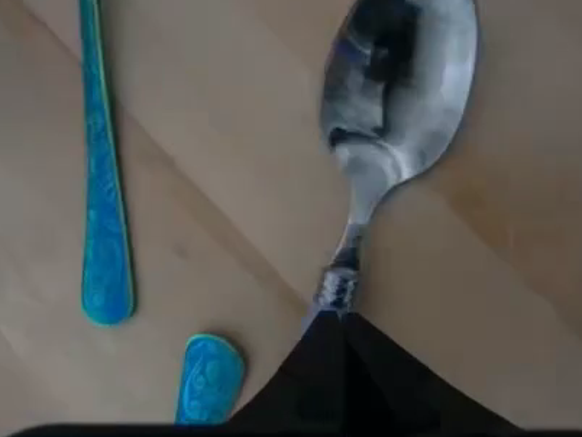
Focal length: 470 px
Prompt: If only the left half of the picture were kept, would the silver spoon @ (406, 48) be cropped out?
Response: yes

Prompt: Which direction, left or right as seen in the image, should the teal-handled spoon @ (106, 258) be nudged to get it farther from the silver spoon @ (406, 48)?
Response: left

